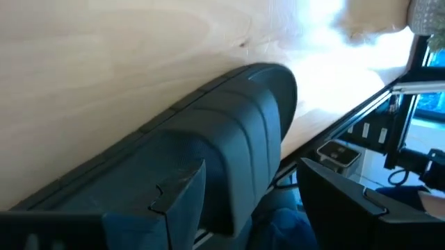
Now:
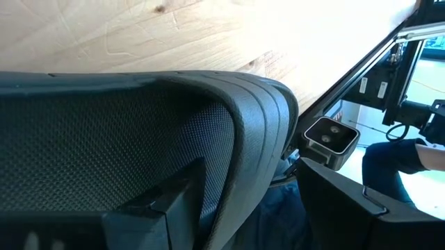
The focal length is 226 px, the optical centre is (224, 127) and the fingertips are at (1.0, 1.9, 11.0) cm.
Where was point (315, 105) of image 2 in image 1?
[325, 132]
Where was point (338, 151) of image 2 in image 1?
[344, 163]
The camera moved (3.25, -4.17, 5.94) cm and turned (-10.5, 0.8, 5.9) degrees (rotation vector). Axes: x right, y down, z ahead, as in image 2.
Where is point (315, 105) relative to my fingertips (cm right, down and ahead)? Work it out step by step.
Same point in image 1: (325, 132)
Lens distortion: small
Without the rotation = (325, 132) rotated by (10.5, -0.8, -5.9) degrees = (321, 80)
Parallax in y = 80 - 105 = -25 px
Pixels from centre = 80 - 127 = -47 px
Depth = (focal length · move down - pixels from centre · move ahead) / parallax = (226 · (-4.17) - (-47) · 5.94) / (-25) = (-942.42 - (-279.18)) / (-25) = -663.24 / (-25) = 26.5 cm
Right of the camera = (x - centre x) · depth / focal length = (315 - 224) · 26.5 / 226 = 10.7 cm
Down from the camera = (y - centre y) · depth / focal length = (105 - 127) · 26.5 / 226 = -2.6 cm
Offset = (right, down, depth) - fingertips = (10.7, -2.6, 26.5) - (1.0, 1.9, 11.0) = (9.7, -4.5, 15.5) cm
If I closed now, would that point be between the fingertips? no
